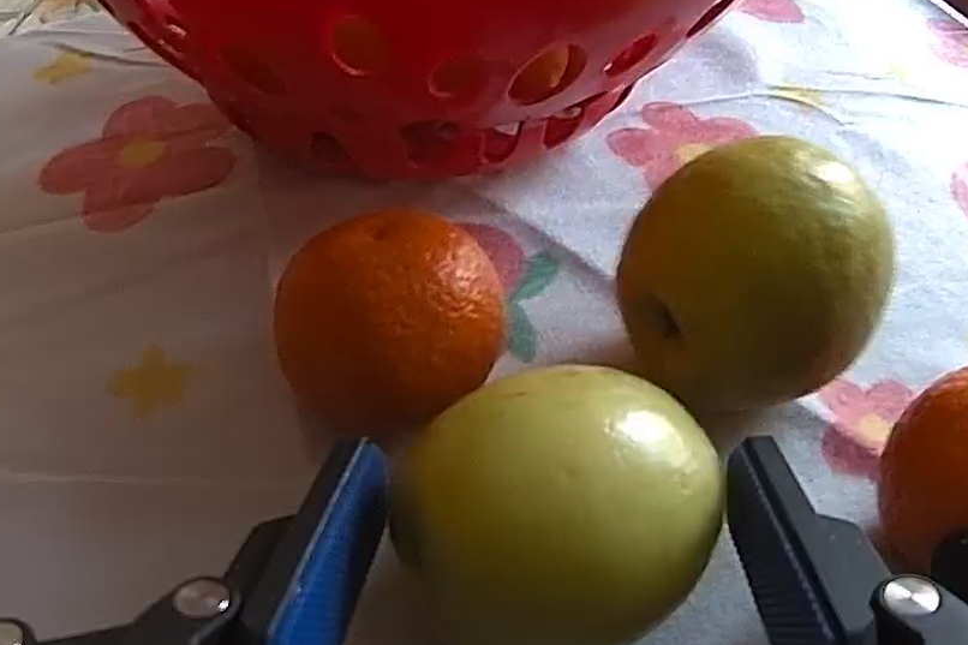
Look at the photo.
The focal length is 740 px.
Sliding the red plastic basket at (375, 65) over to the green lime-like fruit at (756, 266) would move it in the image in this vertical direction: down.
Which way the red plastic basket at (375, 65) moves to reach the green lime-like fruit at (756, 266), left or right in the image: right.
